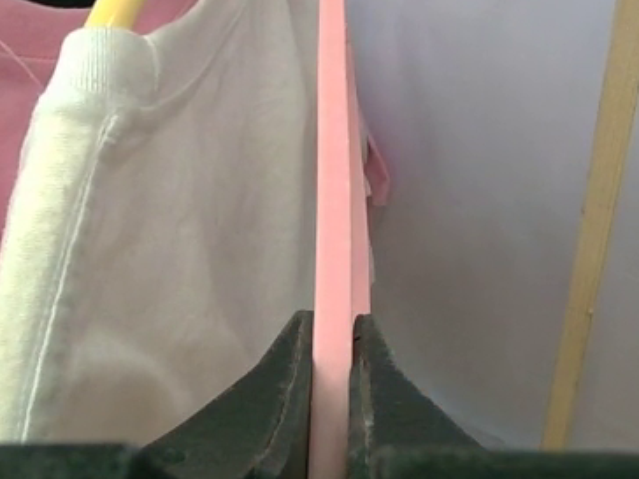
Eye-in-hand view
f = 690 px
- pixel 162,206 depth value (centimetres): 20.0
- pixel 28,265 camera distance (centimetres): 15.0
- shallower of pixel 2,409 and pixel 509,434: pixel 2,409
- pixel 237,206 z distance from camera (centimetres): 28.2
- range to pixel 69,360 (centimetres): 15.6
